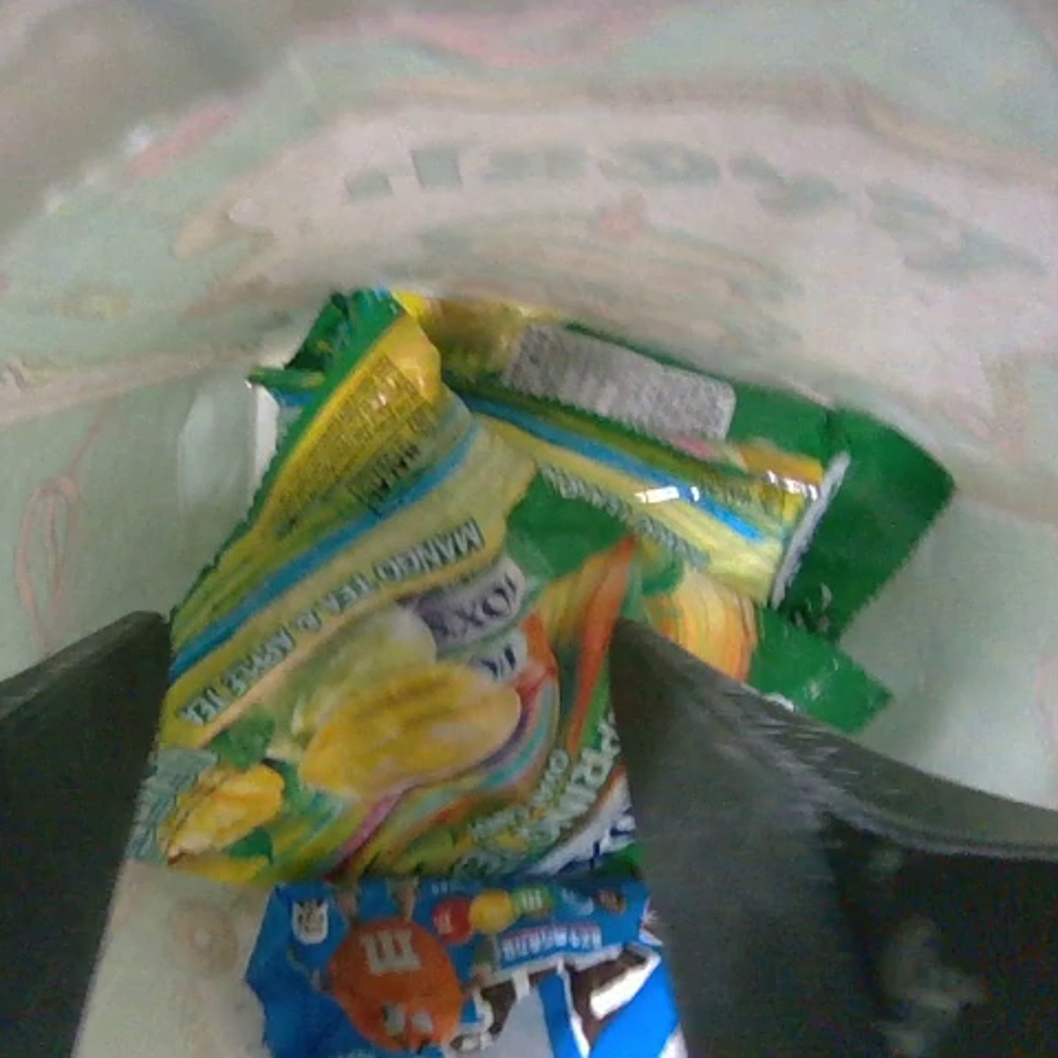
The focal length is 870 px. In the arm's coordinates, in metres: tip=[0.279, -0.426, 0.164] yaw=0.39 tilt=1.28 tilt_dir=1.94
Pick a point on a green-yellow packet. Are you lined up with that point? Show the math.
Green-yellow packet: at (378, 596)
Where the gripper would land if it went straight down: (420, 678)
Offset right in the picture ≈ -0.009 m
Offset up in the picture ≈ 0.013 m
Picture right, in the arm's axes = (cos(yaw), sin(yaw)) = (cos(0.39), sin(0.39)) = (0.925, 0.380)
Picture up, in the arm's axes = (-sin(yaw), cos(yaw)) = (-0.380, 0.925)
Move = offset right · picture right + offset up · picture up = -0.009 · (0.925, 0.380) + 0.013 · (-0.380, 0.925) = (-0.013, 0.009) m
Target = tip + move = (0.279, -0.426) + (-0.013, 0.009) = (0.266, -0.417) m
Distance to move = √((-0.013)² + 0.009²) = 0.016 m
Lined up (within 0.02 m)? 0.016 < 0.02, so yes
